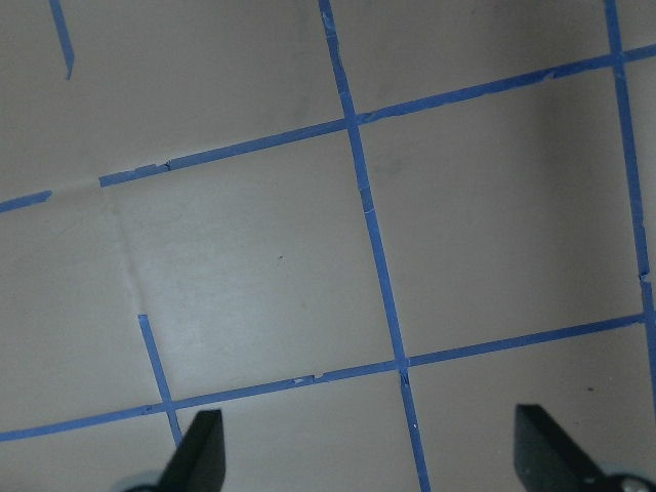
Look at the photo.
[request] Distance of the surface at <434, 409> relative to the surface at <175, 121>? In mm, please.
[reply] approx. 378 millimeters
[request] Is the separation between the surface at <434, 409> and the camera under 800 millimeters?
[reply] yep
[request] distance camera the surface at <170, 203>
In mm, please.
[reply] approx. 462 millimeters
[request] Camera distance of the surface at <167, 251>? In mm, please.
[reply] approx. 470 millimeters
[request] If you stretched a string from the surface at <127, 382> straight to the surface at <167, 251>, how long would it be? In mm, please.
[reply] approx. 149 millimeters
